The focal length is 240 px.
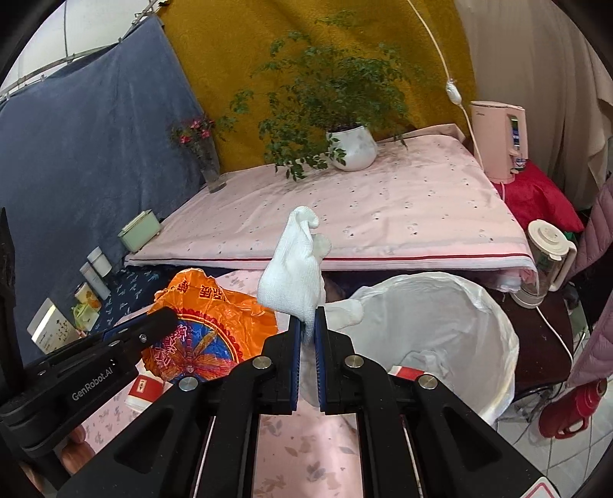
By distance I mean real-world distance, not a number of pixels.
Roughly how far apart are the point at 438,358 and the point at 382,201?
366 mm

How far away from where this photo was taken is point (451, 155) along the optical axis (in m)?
0.604

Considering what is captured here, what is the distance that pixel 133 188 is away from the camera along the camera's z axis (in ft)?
2.963

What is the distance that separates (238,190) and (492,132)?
3.199 feet

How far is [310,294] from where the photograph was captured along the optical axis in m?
0.134

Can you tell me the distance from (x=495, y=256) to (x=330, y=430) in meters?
0.343

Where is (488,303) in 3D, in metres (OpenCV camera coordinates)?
(0.251, 0.063, 0.256)

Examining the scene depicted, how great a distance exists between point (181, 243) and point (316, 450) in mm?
697

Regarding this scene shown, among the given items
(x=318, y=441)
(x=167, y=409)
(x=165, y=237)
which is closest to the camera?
(x=167, y=409)

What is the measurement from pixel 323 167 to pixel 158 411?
749 millimetres

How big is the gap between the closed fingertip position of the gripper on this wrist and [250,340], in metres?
0.059

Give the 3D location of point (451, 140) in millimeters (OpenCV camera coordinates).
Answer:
(516, -419, 663)

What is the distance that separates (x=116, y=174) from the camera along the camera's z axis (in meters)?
0.802

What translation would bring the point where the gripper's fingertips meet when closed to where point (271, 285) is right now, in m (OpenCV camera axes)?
(-0.021, -0.021, 0.000)

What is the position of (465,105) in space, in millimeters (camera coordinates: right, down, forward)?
(544, -525, 554)

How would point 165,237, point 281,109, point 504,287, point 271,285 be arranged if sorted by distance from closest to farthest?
point 271,285, point 504,287, point 281,109, point 165,237

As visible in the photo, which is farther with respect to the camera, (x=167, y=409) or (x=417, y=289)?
(x=417, y=289)

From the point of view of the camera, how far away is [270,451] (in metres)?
0.215

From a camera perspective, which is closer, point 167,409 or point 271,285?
point 167,409

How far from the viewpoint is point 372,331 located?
0.370m

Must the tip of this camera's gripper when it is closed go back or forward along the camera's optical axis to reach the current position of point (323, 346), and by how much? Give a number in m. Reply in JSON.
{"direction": "back", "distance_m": 0.040}

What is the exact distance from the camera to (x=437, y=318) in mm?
359

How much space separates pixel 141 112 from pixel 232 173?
0.654 m

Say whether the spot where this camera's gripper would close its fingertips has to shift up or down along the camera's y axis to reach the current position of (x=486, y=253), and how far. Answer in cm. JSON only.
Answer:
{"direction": "up", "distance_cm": 4.4}

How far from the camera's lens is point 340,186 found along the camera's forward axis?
2.135ft

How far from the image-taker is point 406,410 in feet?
0.204

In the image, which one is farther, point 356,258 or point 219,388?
point 356,258
